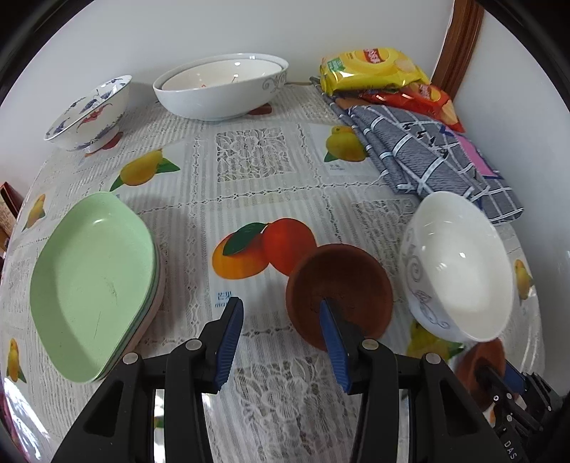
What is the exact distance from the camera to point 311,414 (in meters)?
0.118

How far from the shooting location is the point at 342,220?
0.191 m

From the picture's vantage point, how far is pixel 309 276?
0.463 ft

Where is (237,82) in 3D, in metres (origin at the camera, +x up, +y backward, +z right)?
(0.180, -0.185, -0.048)

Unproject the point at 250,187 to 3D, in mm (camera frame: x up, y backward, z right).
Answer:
(58, -202, -30)

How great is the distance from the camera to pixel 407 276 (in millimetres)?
127

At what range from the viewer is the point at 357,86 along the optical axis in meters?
0.266

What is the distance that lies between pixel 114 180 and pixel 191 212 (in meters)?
0.123

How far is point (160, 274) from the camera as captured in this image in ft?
0.427

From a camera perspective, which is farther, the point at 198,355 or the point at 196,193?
the point at 196,193

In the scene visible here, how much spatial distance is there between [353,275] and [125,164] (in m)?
0.285

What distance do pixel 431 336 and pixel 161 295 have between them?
0.712 feet

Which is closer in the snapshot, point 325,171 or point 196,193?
point 196,193

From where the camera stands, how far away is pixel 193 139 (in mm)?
229

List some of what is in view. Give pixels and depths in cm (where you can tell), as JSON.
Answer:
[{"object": "white bowl", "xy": [460, 264], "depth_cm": 15.9}, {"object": "blue-and-red floral bowl", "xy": [89, 110]}, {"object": "folded grey checked cloth", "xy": [428, 157], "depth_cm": 16.6}]

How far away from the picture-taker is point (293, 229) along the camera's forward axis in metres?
0.183

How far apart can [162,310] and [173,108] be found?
0.241 meters

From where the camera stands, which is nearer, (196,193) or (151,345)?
(151,345)
